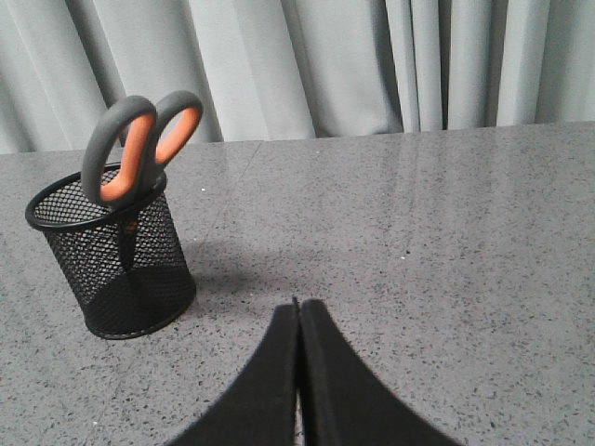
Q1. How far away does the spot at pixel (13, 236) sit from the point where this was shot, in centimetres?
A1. Somewhere near 46.0cm.

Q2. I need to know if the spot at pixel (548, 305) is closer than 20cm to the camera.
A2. No

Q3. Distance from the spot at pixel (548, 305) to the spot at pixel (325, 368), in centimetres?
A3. The distance is about 26.2cm.

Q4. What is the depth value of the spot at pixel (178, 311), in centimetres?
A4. Looks like 32.3cm.

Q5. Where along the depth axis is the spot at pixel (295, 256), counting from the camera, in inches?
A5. That's 14.6in.

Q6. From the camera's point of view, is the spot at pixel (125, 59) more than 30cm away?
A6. Yes

